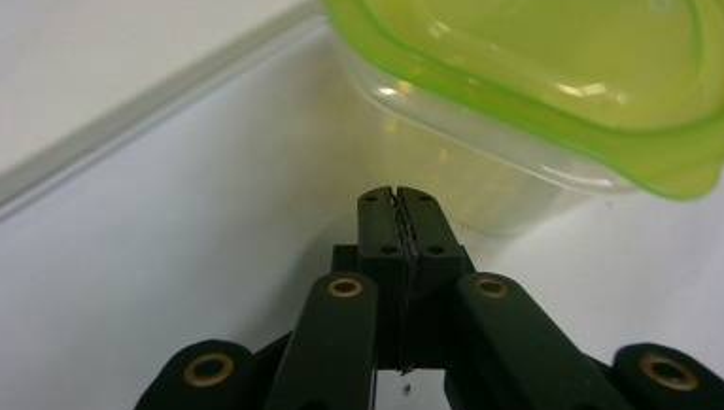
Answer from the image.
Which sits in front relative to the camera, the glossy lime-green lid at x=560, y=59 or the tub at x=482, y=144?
The tub
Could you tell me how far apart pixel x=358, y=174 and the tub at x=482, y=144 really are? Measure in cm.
4.2 cm
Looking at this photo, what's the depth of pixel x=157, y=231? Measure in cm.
11.8 cm
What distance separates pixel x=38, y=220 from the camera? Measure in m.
0.116 m
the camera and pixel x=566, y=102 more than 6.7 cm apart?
Yes
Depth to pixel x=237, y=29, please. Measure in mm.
143 mm
